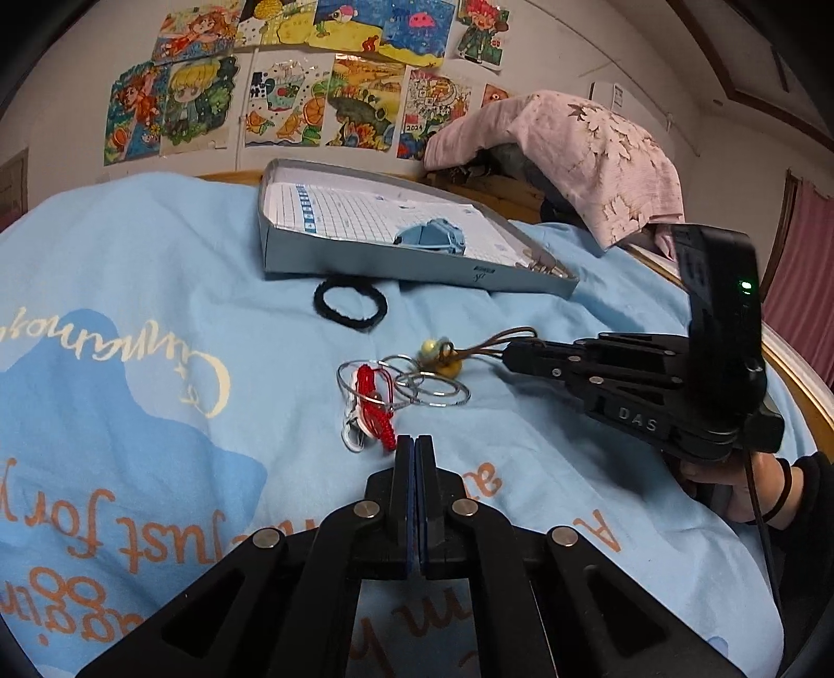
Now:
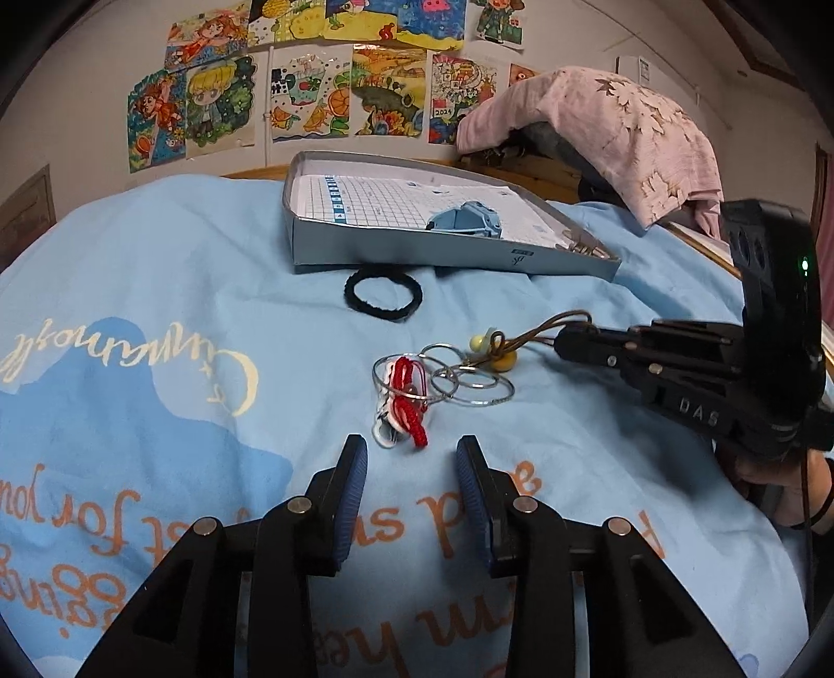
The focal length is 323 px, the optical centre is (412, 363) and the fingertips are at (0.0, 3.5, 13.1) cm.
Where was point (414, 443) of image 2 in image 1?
[383, 447]
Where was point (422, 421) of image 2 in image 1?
[390, 426]
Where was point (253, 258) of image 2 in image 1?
[226, 262]
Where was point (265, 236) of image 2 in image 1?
[237, 241]
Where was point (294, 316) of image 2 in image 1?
[265, 321]
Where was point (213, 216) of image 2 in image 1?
[188, 216]
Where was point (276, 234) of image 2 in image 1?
[248, 239]
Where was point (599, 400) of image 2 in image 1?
[552, 408]
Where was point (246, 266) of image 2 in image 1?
[219, 269]
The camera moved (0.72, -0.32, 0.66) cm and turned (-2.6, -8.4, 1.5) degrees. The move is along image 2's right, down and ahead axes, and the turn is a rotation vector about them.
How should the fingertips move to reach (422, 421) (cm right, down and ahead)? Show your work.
Same point in image 1: (390, 426)
Lens distortion: too large to triangulate
Depth by eye ≈ 13.9 cm
Right of the camera = (x - centre x) × depth / focal length = (422 - 412) × 13.9 / 323 = 0.4 cm
Down from the camera = (y - centre y) × depth / focal length = (421 - 363) × 13.9 / 323 = 2.5 cm
From the fingertips = (right, down, depth) - fingertips = (0.4, 2.5, 13.9) - (0.0, 3.5, 13.1) = (0.4, -1.0, 0.8) cm
Between the fingers? maybe
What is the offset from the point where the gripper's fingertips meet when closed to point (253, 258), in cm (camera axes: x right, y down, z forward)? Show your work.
Same point in image 1: (226, 262)
Lens distortion: too large to triangulate
Depth by eye ≈ 20.0 cm
Right of the camera ≈ -11.2 cm
Down from the camera ≈ -7.4 cm
From the fingertips = (right, down, depth) - fingertips = (-11.2, -7.4, 20.0) - (0.0, 3.5, 13.1) = (-11.2, -10.9, 6.9) cm
Between the fingers? no
